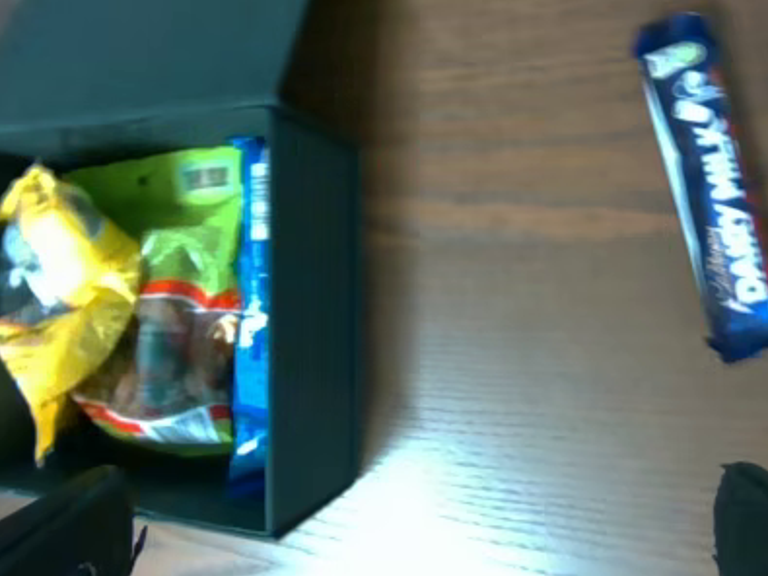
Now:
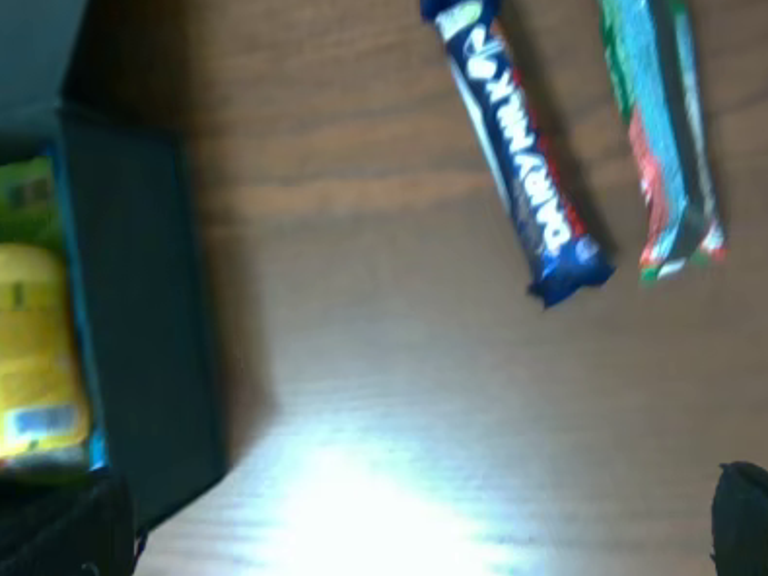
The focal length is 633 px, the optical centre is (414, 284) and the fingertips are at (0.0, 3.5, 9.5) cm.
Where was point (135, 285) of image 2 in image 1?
[307, 283]
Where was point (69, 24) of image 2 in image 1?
[286, 26]
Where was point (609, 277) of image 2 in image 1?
out of view
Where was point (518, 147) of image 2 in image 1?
[722, 197]
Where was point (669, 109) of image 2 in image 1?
out of view
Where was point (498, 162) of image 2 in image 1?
[690, 207]
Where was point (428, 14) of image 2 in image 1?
[638, 51]
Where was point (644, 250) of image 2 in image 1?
out of view
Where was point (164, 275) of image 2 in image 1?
[329, 276]
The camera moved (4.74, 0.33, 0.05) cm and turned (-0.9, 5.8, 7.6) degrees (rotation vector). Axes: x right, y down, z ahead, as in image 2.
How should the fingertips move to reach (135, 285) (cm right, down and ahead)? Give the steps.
In image 1: (307, 283)
Lens distortion: small
Without the rotation = (307, 283) rotated by (0.9, -5.8, -7.6) degrees = (240, 292)
Disparity in x = 240 - 135 = 105 px
Pixels from centre = 240 - 414 = -174 px
Depth = (focal length * move right - pixels from centre * move ahead) / disparity = (633 * 4.74 - (-174) * 0.05) / 105 = (3000.42 - (-8.7)) / 105 = 3009.12 / 105 = 28.7 cm
Right of the camera = (x - centre x) * depth / focal length = (135 - 414) * 28.7 / 633 = -12.6 cm
Down from the camera = (y - centre y) * depth / focal length = (285 - 284) * 28.7 / 633 = 0.0 cm
Offset = (right, down, depth) - fingertips = (-12.6, 0.0, 28.7) - (0.0, 3.5, 9.5) = (-12.6, -3.5, 19.2) cm
Between the fingers? no
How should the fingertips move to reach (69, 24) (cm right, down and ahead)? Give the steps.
In image 1: (286, 26)
Lens distortion: small
Without the rotation = (286, 26) rotated by (0.9, -5.8, -7.6) degrees = (181, 31)
Disparity in x = 181 - 69 = 112 px
Pixels from centre = 181 - 414 = -233 px
Depth = (focal length * move right - pixels from centre * move ahead) / disparity = (633 * 4.74 - (-233) * 0.05) / 112 = (3000.42 - (-11.65)) / 112 = 3012.07 / 112 = 26.9 cm
Right of the camera ≈ -14.8 cm
Down from the camera ≈ -11.2 cm
Offset = (right, down, depth) - fingertips = (-14.8, -11.2, 26.9) - (0.0, 3.5, 9.5) = (-14.8, -14.7, 17.4) cm
Between the fingers? no
